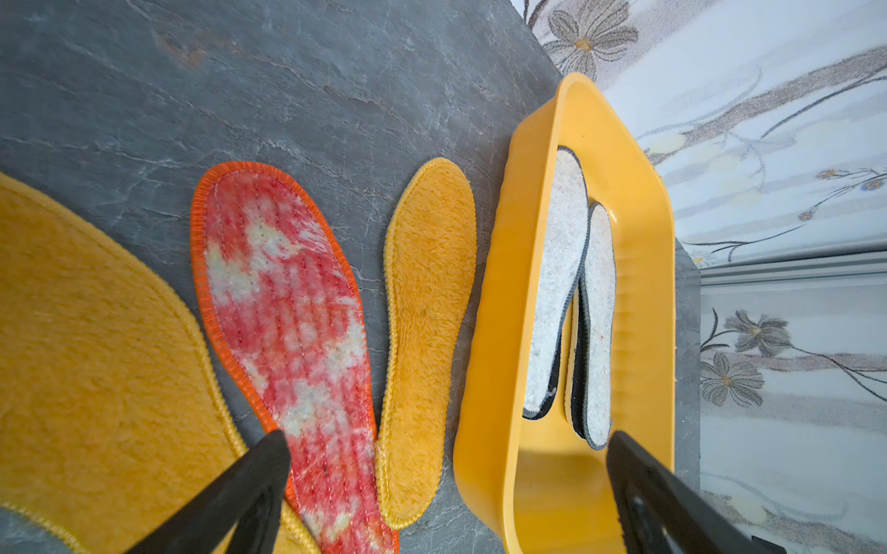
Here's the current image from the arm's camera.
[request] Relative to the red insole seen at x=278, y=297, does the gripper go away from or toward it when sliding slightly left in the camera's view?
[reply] toward
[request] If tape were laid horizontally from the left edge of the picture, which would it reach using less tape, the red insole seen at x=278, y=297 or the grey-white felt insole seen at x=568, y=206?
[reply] the red insole
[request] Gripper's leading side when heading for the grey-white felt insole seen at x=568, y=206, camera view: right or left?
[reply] right
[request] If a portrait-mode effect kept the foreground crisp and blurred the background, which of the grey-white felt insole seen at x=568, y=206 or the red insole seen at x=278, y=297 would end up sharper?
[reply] the red insole
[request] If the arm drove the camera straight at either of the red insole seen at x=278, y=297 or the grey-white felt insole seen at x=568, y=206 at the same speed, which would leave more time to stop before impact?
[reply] the grey-white felt insole
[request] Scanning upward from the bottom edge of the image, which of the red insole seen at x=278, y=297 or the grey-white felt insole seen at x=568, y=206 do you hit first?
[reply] the red insole
